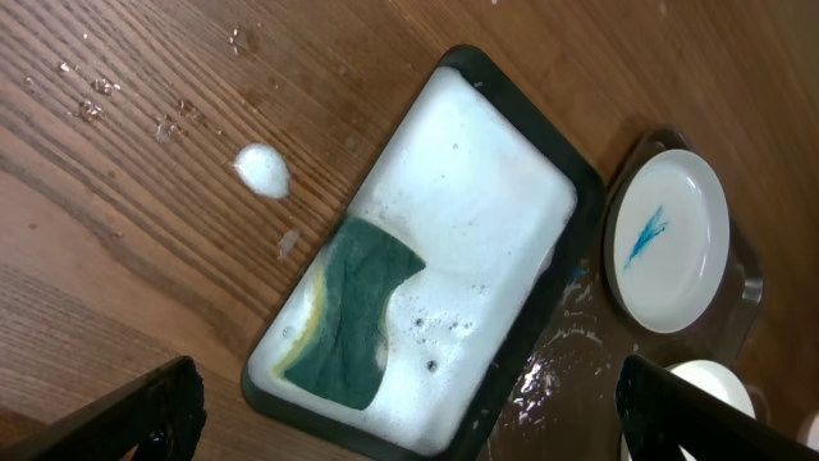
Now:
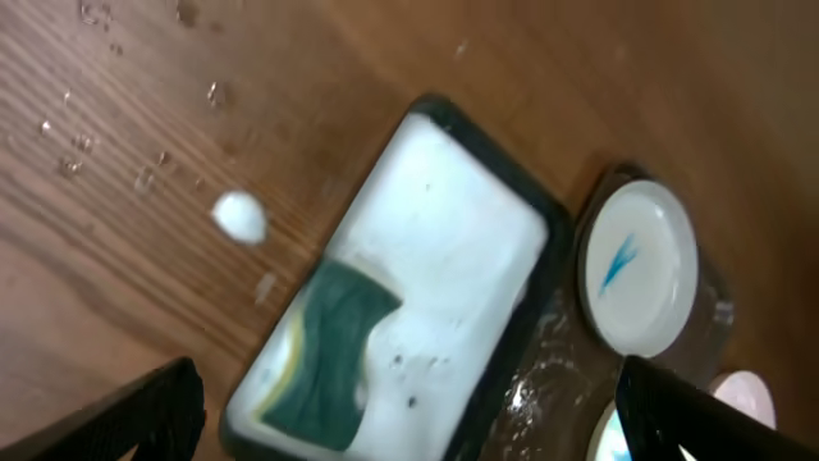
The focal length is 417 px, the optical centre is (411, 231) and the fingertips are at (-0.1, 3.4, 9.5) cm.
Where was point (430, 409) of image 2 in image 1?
[449, 373]
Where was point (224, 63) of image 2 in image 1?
[246, 6]
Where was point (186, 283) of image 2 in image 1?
[207, 236]
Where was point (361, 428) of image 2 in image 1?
[381, 389]
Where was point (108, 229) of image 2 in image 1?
[129, 178]
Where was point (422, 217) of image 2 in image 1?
[448, 177]
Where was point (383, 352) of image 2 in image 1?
[404, 314]
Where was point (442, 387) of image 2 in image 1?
[462, 352]
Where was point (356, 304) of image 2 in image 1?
[378, 264]
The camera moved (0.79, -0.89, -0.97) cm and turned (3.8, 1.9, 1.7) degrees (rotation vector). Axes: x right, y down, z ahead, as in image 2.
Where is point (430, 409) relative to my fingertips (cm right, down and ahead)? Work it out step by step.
Same point in image 1: (449, 373)
Lens distortion: small, but the shift is too small to rely on once the turn is undone
Estimated depth: about 32.5 cm
Right of the camera = (x - centre x) * depth / focal length = (430 - 411) * 32.5 / 417 = 1.5 cm
Down from the camera = (y - centre y) * depth / focal length = (409 - 231) * 32.5 / 417 = 13.9 cm
Offset = (right, down, depth) - fingertips = (1.5, 13.9, 32.5) - (-0.1, 3.4, 9.5) = (1.6, 10.5, 23.0) cm
Between the fingers? no
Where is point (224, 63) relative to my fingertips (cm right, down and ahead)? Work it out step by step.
Same point in image 1: (246, 6)
Lens distortion: small
Without the rotation = (246, 6) rotated by (-3.8, -1.9, -1.7) degrees = (229, 43)
Disparity in y = 43 - 63 = -20 px
Pixels from centre = 43 - 231 = -188 px
Depth = (focal length * move down - pixels from centre * move ahead) / disparity = (417 * (-0.89) - (-188) * (-0.97)) / (-20) = (-371.13 - 182.36) / (-20) = -553.49 / (-20) = 27.7 cm
Right of the camera: about -12.5 cm
Down from the camera: about -11.3 cm
Offset = (right, down, depth) - fingertips = (-12.5, -11.3, 27.7) - (-0.1, 3.4, 9.5) = (-12.4, -14.7, 18.2) cm
Between the fingers? no
